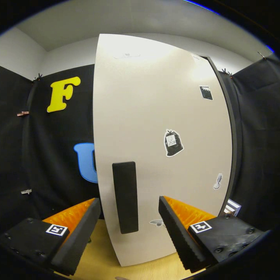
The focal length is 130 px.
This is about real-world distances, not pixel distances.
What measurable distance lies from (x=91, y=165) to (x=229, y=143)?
2.286 ft

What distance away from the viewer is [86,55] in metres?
0.82

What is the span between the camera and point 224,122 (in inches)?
11.54

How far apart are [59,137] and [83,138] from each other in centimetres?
19.3

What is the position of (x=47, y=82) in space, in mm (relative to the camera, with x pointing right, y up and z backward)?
(-750, 566, -758)

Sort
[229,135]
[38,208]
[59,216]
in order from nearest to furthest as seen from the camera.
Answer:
[59,216], [229,135], [38,208]

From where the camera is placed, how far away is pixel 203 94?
281mm

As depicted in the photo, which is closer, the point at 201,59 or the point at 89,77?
the point at 201,59

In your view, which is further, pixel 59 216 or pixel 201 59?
pixel 201 59

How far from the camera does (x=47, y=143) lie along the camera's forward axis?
722 millimetres

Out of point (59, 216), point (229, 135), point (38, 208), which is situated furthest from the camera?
point (38, 208)

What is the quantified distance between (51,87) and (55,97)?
0.13 metres

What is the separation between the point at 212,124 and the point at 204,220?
26.9 cm

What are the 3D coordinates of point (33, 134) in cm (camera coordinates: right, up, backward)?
(-78.5, 6.0, -71.1)

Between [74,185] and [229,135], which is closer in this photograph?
[229,135]

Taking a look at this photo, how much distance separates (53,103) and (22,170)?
0.65 meters

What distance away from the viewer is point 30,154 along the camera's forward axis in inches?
27.32

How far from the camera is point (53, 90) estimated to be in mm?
755

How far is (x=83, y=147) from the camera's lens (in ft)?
2.36

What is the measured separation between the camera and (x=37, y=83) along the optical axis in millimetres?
754

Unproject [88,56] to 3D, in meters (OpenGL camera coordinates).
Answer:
(-0.427, 0.862, -0.822)

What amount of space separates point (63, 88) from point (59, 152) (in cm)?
54.7

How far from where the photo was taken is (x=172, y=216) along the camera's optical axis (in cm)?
9.5
